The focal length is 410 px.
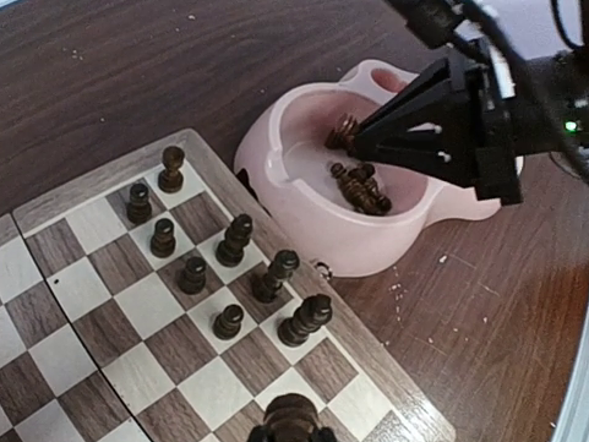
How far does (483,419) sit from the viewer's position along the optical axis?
26.8 cm

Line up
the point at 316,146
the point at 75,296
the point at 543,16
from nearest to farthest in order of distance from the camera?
1. the point at 75,296
2. the point at 316,146
3. the point at 543,16

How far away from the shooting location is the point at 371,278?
11.95 inches

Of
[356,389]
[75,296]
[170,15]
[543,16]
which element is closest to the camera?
[75,296]

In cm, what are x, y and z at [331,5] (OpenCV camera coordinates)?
(5.2, -29.9, 51.8)

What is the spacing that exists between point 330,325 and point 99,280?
0.459 ft

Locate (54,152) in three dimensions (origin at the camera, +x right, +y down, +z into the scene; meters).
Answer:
(-0.182, -0.053, 0.274)

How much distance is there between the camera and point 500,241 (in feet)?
1.223

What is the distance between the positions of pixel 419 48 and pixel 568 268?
1.155 feet

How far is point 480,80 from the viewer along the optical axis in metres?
0.207

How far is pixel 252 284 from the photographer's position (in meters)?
0.244

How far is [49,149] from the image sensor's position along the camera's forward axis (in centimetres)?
27.4

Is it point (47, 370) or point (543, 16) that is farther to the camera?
point (543, 16)

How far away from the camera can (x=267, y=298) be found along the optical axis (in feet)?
0.778

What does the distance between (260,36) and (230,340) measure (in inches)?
13.30

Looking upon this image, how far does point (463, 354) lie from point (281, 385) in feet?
0.524

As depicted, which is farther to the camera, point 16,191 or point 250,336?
point 16,191

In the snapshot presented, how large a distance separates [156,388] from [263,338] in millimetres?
68

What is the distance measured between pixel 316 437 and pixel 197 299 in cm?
15.8

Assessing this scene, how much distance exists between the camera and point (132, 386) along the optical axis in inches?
7.55

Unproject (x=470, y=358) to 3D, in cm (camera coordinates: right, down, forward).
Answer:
(14.0, 10.8, 29.4)

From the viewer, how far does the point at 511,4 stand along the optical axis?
0.509 m
